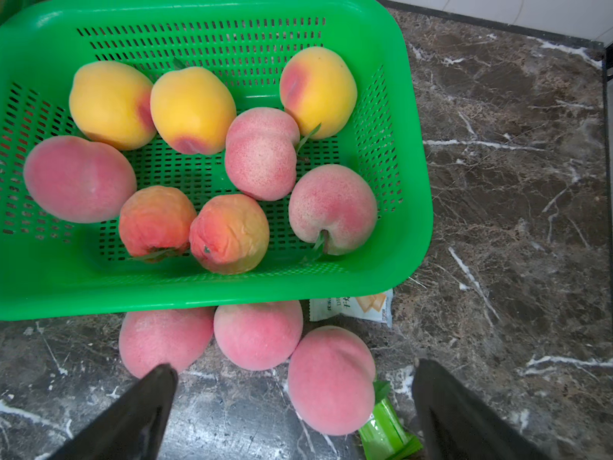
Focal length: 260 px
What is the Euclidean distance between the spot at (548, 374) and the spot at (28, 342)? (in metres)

0.54 meters

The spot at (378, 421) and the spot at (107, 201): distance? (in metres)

0.32 meters

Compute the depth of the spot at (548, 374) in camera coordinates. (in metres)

0.28 meters

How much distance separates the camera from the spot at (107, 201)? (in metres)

0.23 meters

